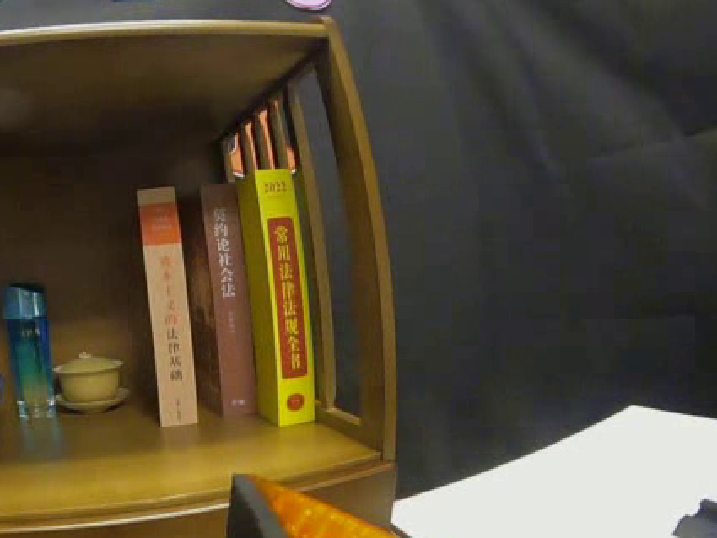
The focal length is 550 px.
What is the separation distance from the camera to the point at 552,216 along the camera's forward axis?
4.402 feet

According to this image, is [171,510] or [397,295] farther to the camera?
[397,295]

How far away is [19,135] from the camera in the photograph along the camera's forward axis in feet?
1.742

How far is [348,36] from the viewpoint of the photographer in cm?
117.1

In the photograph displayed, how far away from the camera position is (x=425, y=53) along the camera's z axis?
1.265 meters

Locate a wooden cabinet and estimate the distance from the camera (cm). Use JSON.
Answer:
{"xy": [363, 321], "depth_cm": 44.7}

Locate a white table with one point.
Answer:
(596, 506)

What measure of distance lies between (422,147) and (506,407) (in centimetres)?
68.8

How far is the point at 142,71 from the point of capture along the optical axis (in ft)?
1.440

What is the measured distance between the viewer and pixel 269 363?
54.2 cm

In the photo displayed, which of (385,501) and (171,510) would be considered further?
(385,501)

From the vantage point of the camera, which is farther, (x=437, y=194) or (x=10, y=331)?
(x=437, y=194)

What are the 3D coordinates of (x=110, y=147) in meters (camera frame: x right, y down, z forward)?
(-0.317, -0.189, 0.661)

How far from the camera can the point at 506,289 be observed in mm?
1265

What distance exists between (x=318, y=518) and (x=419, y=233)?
106.4 cm

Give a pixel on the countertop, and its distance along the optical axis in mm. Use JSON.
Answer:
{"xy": [110, 462], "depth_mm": 418}

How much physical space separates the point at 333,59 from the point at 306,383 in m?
0.343

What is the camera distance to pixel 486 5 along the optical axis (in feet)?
4.394

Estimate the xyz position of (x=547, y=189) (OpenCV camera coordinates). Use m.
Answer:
(0.501, -0.214, 1.338)

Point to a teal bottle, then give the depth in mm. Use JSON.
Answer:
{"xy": [27, 351], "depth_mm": 568}

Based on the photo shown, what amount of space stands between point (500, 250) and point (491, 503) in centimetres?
75.8

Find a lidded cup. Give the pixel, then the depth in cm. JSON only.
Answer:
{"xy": [91, 380], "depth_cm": 57.7}
